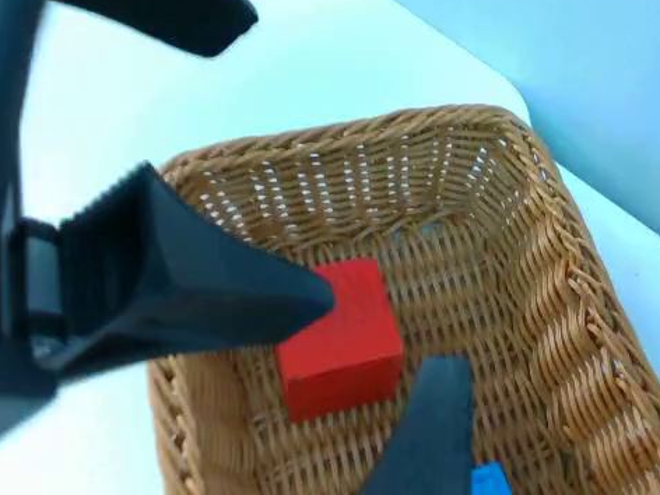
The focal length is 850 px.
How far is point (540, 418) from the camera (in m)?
0.39
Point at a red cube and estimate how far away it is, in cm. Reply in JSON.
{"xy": [343, 362], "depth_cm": 34.4}
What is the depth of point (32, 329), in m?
0.12
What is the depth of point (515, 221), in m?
0.42
